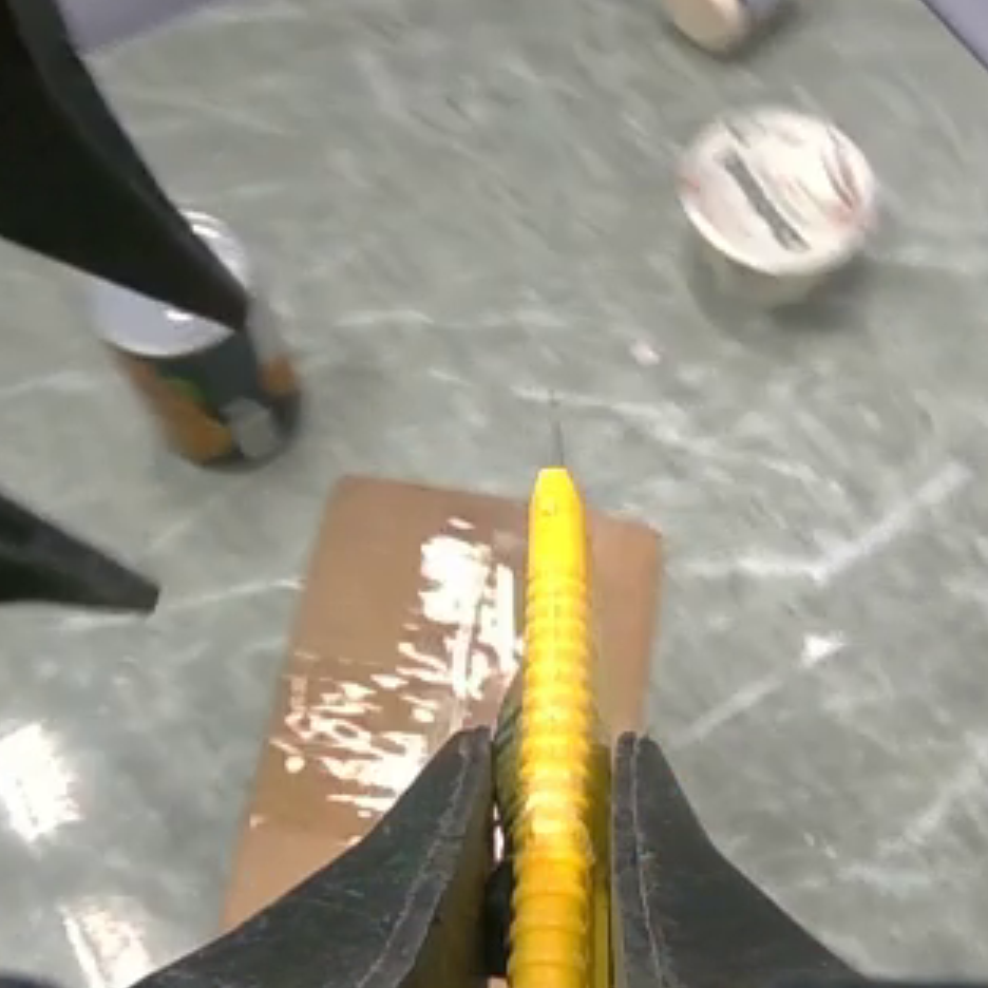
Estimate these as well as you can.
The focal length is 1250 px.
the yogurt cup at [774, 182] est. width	0.095 meters
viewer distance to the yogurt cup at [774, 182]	0.615 meters
